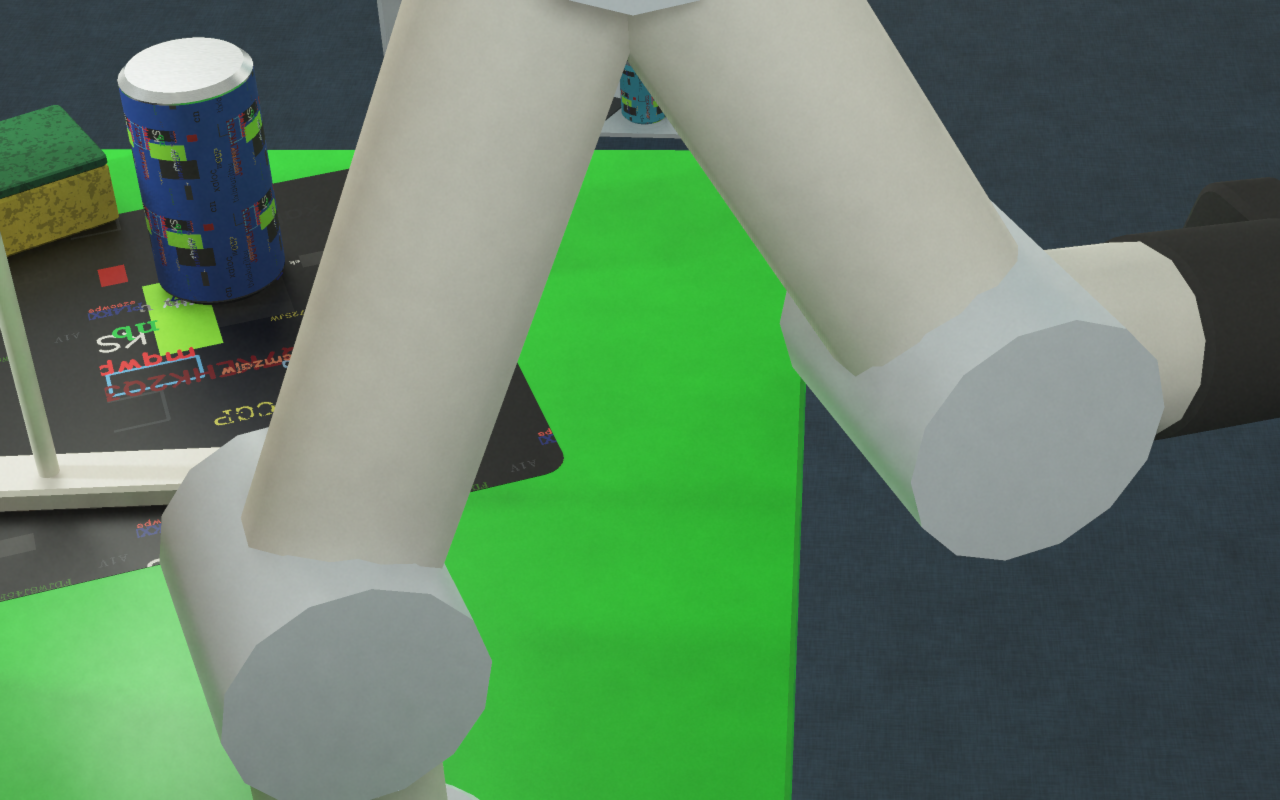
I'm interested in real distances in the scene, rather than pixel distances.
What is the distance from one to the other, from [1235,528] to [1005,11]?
122.3 cm

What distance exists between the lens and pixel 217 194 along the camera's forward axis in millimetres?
1087

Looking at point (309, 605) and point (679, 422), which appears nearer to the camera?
point (309, 605)

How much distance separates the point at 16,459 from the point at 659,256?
0.342 meters

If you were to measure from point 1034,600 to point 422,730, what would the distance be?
1613 mm

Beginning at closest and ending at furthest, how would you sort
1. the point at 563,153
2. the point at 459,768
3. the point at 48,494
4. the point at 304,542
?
the point at 563,153 → the point at 304,542 → the point at 459,768 → the point at 48,494

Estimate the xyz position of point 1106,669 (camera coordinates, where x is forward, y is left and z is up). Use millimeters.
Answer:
(2127, -450, -260)

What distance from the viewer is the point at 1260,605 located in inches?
86.28

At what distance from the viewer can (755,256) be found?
1.142 meters

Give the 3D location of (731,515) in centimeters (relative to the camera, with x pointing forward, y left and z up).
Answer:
(97.0, -4.0, -5.1)

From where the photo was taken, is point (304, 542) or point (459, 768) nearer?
point (304, 542)

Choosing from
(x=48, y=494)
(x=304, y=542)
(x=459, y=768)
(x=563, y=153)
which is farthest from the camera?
(x=48, y=494)

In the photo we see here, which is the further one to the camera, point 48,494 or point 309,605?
point 48,494

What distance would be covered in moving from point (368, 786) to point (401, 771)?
1.1cm

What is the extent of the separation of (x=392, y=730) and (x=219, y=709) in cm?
5.4

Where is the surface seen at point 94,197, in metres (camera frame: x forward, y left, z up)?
(1.184, 0.293, 0.109)

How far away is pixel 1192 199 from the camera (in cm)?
282.3

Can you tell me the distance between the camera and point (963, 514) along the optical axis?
0.643 m

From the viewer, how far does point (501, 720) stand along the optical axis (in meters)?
0.872

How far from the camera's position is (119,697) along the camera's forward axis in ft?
2.930

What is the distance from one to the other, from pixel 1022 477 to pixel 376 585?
19.0 cm

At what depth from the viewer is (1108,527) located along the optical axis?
7.546 feet

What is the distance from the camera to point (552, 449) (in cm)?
101.5
